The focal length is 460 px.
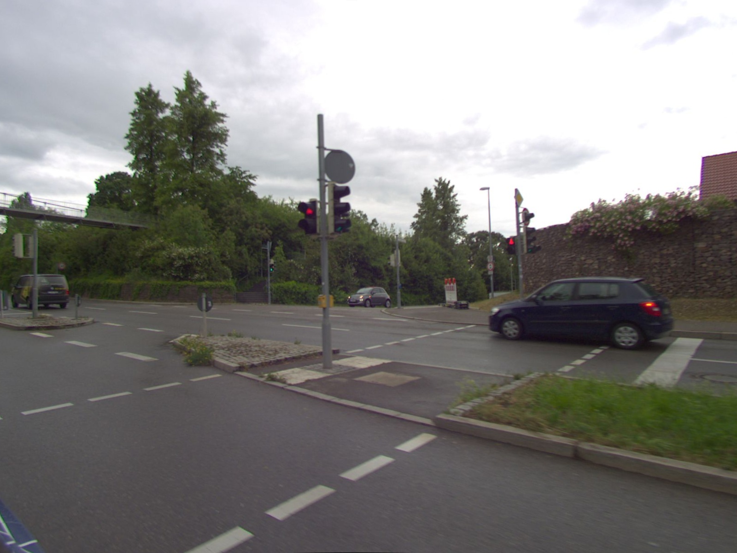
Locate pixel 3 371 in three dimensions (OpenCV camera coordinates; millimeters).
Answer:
(-6295, 1592, 7743)

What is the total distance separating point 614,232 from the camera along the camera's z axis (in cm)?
1750

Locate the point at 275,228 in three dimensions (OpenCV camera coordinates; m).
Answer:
(-8.45, -4.22, 41.17)

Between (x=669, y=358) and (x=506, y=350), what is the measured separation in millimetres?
2841

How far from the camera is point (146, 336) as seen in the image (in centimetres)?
1313

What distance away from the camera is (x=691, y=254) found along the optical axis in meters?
16.2

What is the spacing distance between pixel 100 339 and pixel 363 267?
2973 cm

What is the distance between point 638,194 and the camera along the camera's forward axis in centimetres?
1760

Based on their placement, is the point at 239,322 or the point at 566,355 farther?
the point at 239,322

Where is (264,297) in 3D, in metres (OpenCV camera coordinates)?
(-7.86, 1.52, 34.38)

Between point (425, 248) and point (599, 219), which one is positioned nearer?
point (599, 219)

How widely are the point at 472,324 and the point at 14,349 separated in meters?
12.3

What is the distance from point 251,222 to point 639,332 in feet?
112

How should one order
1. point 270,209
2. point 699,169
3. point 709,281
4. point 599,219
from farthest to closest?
point 270,209, point 699,169, point 599,219, point 709,281

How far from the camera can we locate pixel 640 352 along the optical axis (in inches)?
358

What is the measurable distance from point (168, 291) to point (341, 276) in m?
13.6

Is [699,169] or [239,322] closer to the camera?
[239,322]

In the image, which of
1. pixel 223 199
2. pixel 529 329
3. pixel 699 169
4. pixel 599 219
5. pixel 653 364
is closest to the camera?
pixel 653 364

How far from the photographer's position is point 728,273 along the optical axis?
15.5 metres

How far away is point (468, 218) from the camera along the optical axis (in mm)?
54171

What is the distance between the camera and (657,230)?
16629 mm

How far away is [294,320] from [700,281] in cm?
1427

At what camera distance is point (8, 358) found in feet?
30.1
